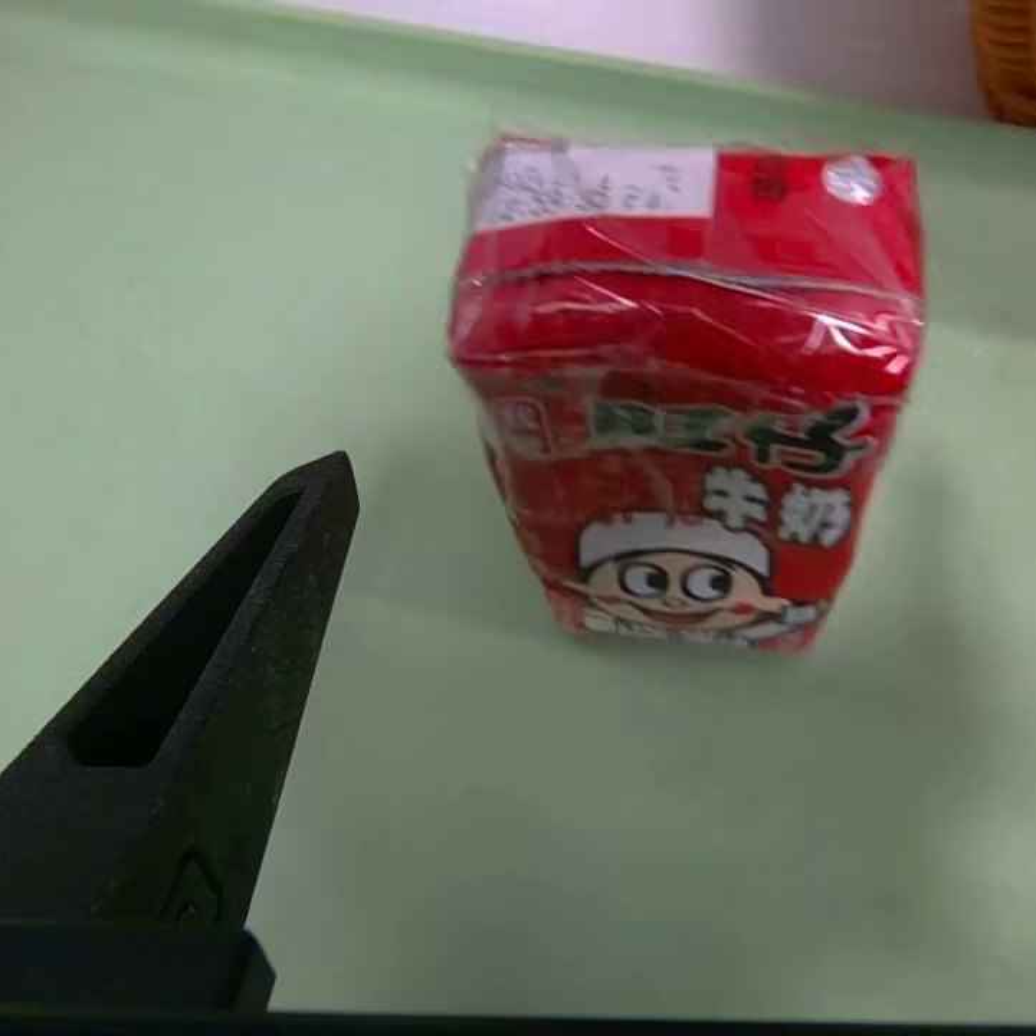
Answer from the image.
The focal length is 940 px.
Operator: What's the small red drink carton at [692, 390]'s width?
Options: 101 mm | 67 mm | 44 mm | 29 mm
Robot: 44 mm
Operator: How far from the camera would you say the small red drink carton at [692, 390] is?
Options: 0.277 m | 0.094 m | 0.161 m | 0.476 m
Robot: 0.094 m
